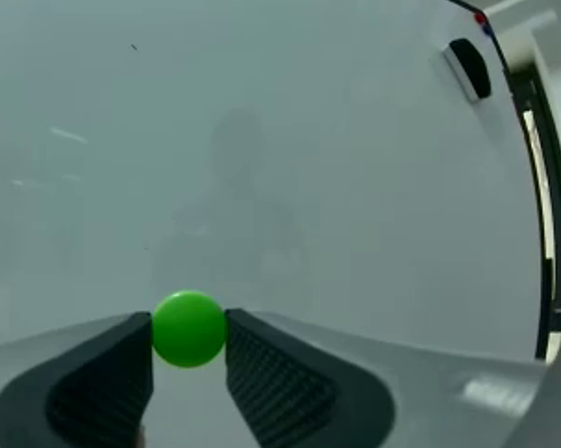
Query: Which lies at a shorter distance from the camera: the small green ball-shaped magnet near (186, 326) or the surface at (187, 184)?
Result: The small green ball-shaped magnet near (186, 326)
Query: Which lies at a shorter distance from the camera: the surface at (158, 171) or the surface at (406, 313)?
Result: The surface at (158, 171)
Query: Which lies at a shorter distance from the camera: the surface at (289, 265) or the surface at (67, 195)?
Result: The surface at (67, 195)
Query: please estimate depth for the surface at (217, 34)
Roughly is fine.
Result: Around 30 cm
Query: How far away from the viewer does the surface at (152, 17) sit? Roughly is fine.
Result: Around 27 cm
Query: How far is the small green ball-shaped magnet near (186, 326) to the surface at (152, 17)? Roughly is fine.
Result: Around 36 cm
